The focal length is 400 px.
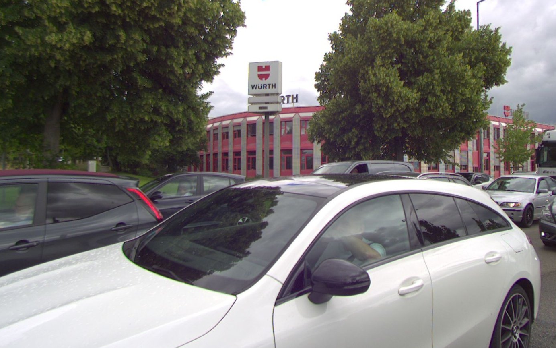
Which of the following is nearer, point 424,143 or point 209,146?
point 424,143

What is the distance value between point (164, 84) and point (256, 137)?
3081 cm

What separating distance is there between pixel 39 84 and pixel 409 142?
18.1 metres

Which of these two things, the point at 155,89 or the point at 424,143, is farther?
the point at 424,143

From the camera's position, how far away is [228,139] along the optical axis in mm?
44738

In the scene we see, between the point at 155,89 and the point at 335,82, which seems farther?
the point at 335,82

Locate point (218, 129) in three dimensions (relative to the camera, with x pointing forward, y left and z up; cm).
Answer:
(4620, 680, 490)

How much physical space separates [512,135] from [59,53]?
27598 millimetres

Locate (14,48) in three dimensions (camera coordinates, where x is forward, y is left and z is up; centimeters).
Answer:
(912, 585, 268)

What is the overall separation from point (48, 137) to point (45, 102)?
0.94m

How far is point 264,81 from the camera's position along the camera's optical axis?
1033 inches

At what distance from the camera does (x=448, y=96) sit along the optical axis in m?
16.0

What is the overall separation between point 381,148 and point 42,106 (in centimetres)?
1345

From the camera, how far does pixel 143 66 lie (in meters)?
10.7

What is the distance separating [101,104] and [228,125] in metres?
34.0

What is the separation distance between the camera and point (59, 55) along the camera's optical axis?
846 cm

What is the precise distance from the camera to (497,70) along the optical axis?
58.5ft

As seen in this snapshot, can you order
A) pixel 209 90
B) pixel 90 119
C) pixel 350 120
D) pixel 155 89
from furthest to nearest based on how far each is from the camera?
pixel 350 120
pixel 90 119
pixel 209 90
pixel 155 89

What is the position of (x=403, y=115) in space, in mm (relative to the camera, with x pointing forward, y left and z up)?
(16394, -5269, 2346)

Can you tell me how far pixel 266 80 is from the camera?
2618 centimetres

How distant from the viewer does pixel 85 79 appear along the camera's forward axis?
32.3 ft

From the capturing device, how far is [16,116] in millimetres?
12173

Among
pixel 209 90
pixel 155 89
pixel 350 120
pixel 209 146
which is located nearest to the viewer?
pixel 155 89
